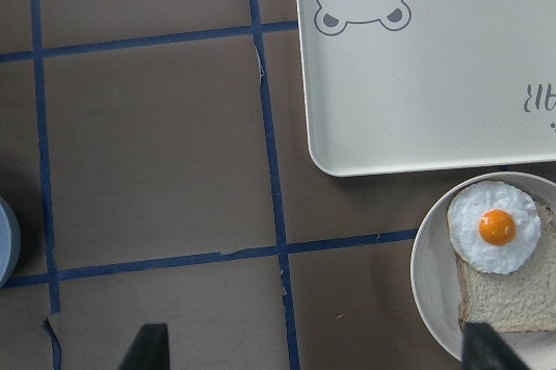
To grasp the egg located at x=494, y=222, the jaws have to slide right.
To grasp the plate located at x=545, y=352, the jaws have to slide right.
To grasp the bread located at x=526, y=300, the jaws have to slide right.
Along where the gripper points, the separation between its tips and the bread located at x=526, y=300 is 30.3 cm.
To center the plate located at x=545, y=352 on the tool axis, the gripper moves 25.5 cm right and 16.3 cm down.
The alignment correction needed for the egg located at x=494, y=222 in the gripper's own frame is 20.1 cm right and 3.3 cm down.
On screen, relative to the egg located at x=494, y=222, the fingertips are lower.
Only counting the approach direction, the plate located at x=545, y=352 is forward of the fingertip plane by 29.8 cm.
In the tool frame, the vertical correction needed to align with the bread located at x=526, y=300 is 11.2 cm down.
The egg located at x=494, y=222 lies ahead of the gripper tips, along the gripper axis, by 30.3 cm.
